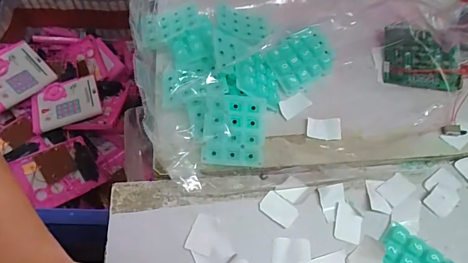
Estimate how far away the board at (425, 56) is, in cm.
36.3
